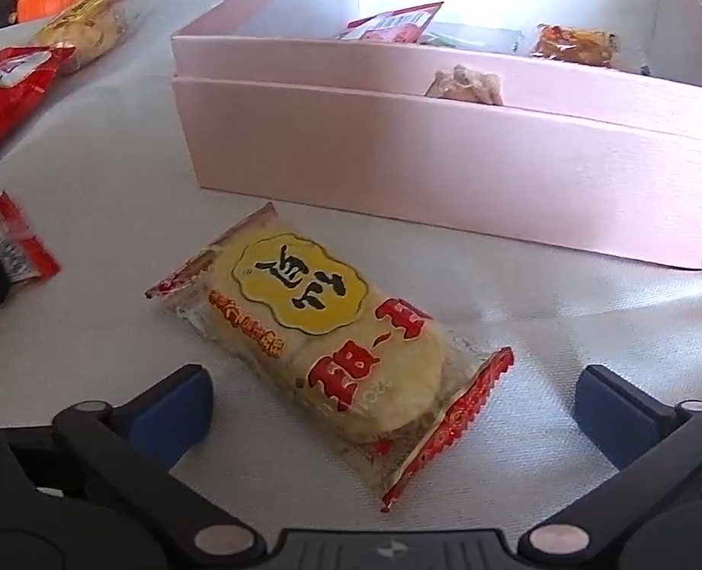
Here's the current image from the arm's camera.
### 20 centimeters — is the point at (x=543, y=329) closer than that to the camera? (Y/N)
Y

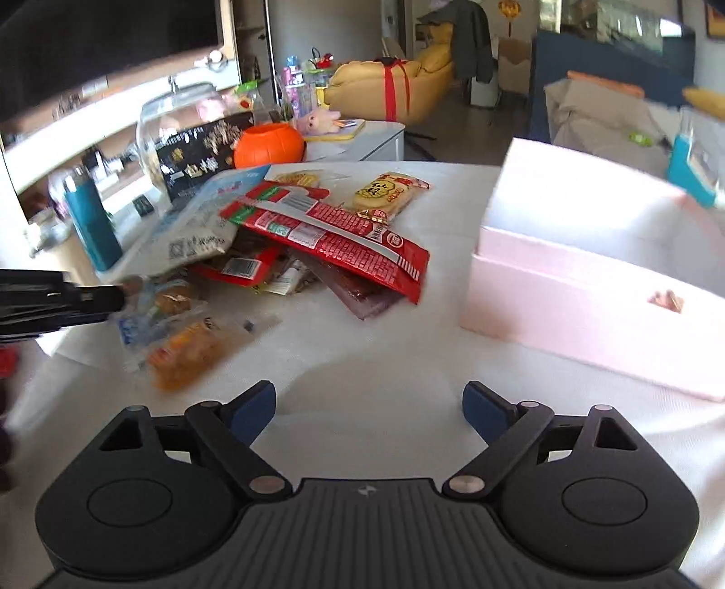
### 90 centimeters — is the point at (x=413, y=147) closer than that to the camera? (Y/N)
N

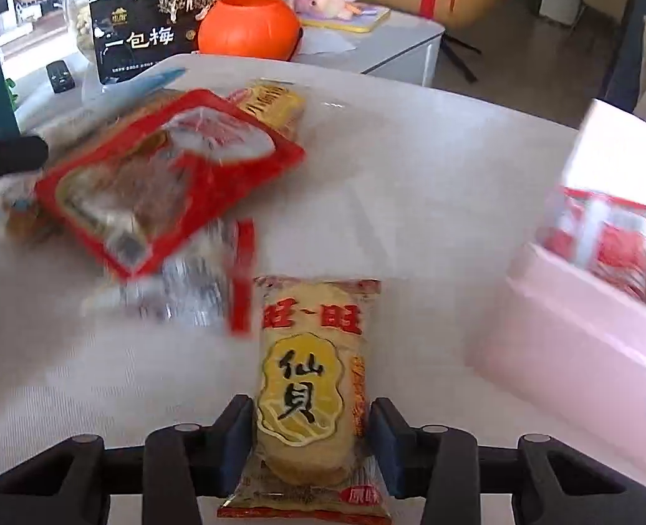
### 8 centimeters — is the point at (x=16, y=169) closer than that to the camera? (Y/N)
N

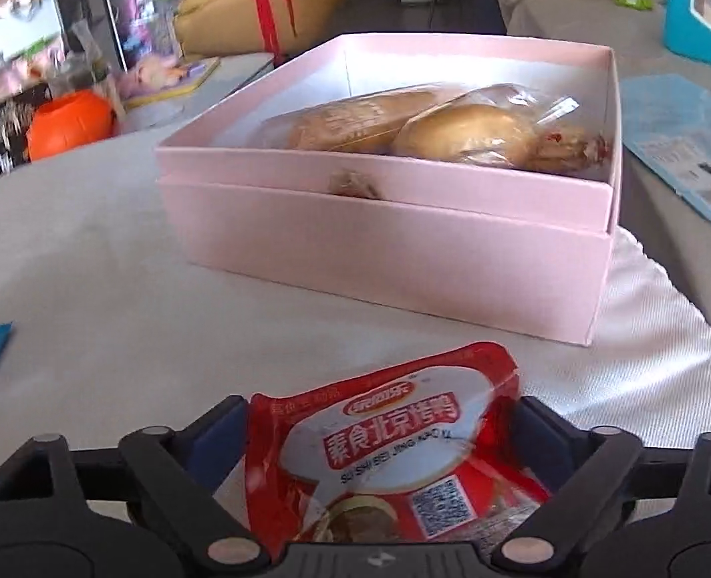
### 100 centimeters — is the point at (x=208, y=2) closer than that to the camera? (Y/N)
N

